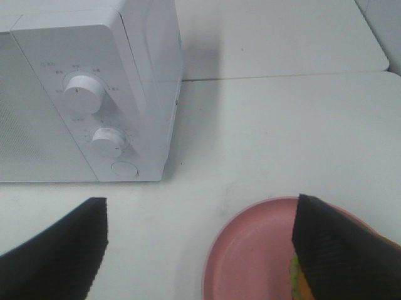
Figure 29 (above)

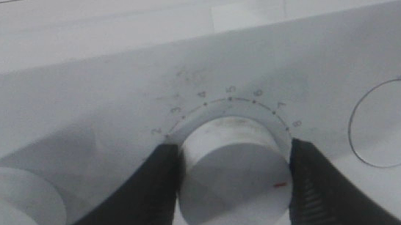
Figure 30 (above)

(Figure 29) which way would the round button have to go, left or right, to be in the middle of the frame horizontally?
right
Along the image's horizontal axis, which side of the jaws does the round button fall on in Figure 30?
right
